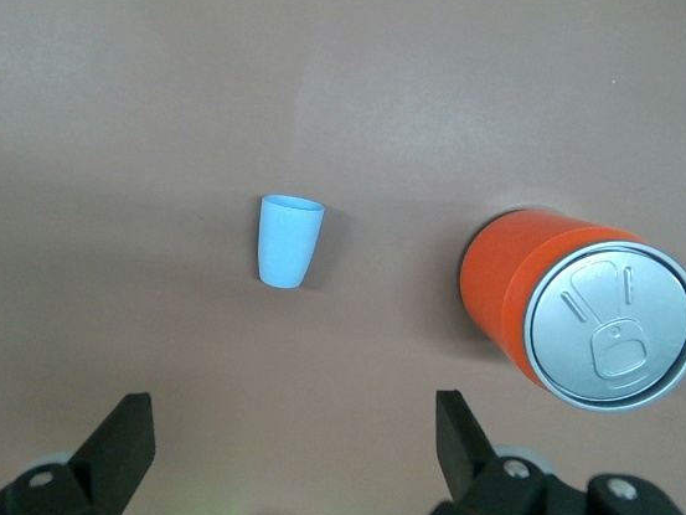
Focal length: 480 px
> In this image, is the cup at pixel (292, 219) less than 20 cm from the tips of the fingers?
No
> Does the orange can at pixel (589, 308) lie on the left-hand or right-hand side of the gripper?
Right
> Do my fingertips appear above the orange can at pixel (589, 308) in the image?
No
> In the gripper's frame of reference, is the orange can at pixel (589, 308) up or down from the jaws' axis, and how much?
5.1 cm down
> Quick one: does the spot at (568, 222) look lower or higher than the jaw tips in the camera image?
Higher
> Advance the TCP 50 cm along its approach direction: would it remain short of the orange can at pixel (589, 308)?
No
